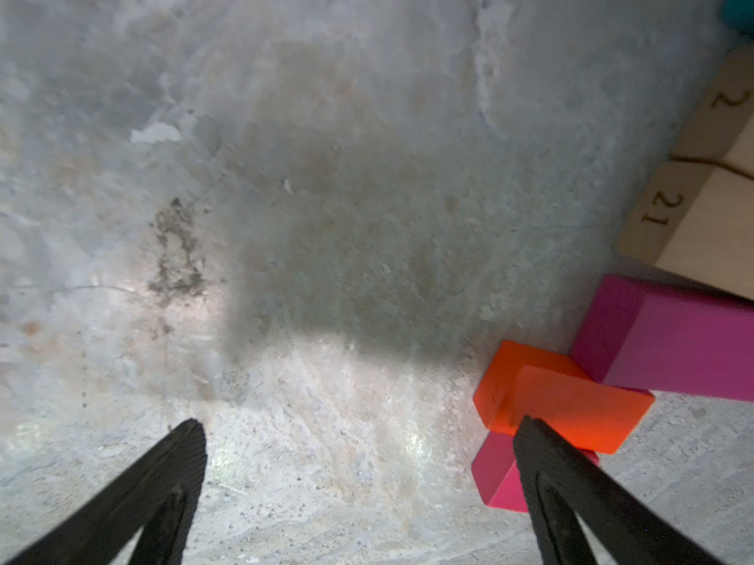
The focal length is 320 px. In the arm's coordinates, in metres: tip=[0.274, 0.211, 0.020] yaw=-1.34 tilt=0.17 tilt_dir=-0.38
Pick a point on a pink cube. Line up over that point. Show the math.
Pink cube: at (495, 469)
Spot straight below the gripper: (353, 412)
Gap right in the image ≈ 0.050 m
Gap up in the image ≈ -0.019 m
Image right, in the arm's axes = (cos(yaw), sin(yaw)) = (cos(-1.34), sin(-1.34)) = (0.229, -0.973)
Image up, in the arm's axes = (-sin(yaw), cos(yaw)) = (0.973, 0.229)
Move = gap right * image right + gap up * image up = 0.050 * (0.229, -0.973) + (-0.019) * (0.973, 0.229) = (-0.007, -0.053) m
Goal = tip + move = (0.274, 0.211) + (-0.007, -0.053) = (0.267, 0.158) m
Distance to move = sqrt((-0.007)^2 + (-0.053)^2) = 0.053 m
Lined up already (within 0.02 m)? 0.053 >= 0.02, so no
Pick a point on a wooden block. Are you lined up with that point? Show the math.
Wooden block: at (661, 338)
Spot straight below the gripper: (353, 412)
Gap right in the image ≈ 0.091 m
Gap up in the image ≈ 0.033 m
Image right, in the arm's axes = (cos(yaw), sin(yaw)) = (cos(-1.34), sin(-1.34)) = (0.229, -0.973)
Image up, in the arm's axes = (-sin(yaw), cos(yaw)) = (0.973, 0.229)
Move = gap right * image right + gap up * image up = 0.091 * (0.229, -0.973) + 0.033 * (0.973, 0.229) = (0.053, -0.081) m
Goal = tip + move = (0.274, 0.211) + (0.053, -0.081) = (0.327, 0.130) m
Distance to move = sqrt(0.053^2 + (-0.081)^2) = 0.097 m
Lined up (within 0.02 m)? 0.097 >= 0.02, so no
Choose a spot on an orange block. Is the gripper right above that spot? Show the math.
Orange block: at (533, 383)
Spot straight below the gripper: (353, 412)
Gap right in the image ≈ 0.055 m
Gap up in the image ≈ 0.019 m
Image right, in the arm's axes = (cos(yaw), sin(yaw)) = (cos(-1.34), sin(-1.34)) = (0.229, -0.973)
Image up, in the arm's axes = (-sin(yaw), cos(yaw)) = (0.973, 0.229)
Move = gap right * image right + gap up * image up = 0.055 * (0.229, -0.973) + 0.019 * (0.973, 0.229) = (0.031, -0.049) m
Goal = tip + move = (0.274, 0.211) + (0.031, -0.049) = (0.305, 0.162) m
Distance to move = sqrt(0.031^2 + (-0.049)^2) = 0.058 m
Lined up (within 0.02 m)? 0.058 >= 0.02, so no
